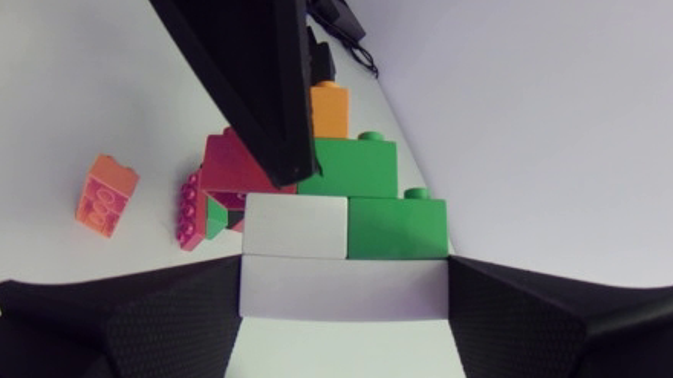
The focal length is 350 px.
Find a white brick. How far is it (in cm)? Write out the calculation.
Location: (340, 254)
Opposite edges: (244, 223), (345, 228)
Apparent size = √((345 - 244)² + (228 - 223)²) = 101 px
Physical size ≈ 3.4 cm
Depth = focal length · physical size / apparent size = 350 · 3.4 / 101 = 11.8 cm
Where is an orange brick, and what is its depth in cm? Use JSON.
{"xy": [328, 109], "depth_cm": 12.2}
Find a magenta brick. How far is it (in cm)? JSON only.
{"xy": [190, 215], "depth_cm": 25.2}
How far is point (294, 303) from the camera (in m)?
0.105
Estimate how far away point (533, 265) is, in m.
0.570
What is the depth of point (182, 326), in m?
0.064
